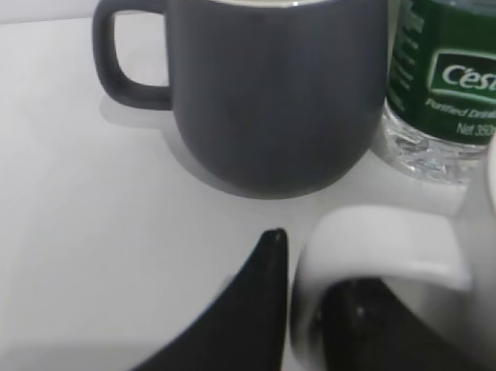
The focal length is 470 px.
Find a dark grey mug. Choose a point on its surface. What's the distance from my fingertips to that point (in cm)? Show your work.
Where the fingertips would meet: pixel (301, 261), depth ≈ 12.0 cm
Dark grey mug: pixel (274, 68), depth ≈ 14.9 cm
Forward = object depth − fingertip depth = 14.9 − 12.0 = 2.9 cm
Right of the fingertips ≈ -0.8 cm
Down from the fingertips ≈ -5.4 cm
Distance = √(forward² + right² + down²) = √(2.9² + (-0.8)² + (-5.4)²) = 6.2 cm
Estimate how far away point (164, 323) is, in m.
0.151
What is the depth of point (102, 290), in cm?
16.0
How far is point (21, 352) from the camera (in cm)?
14.4
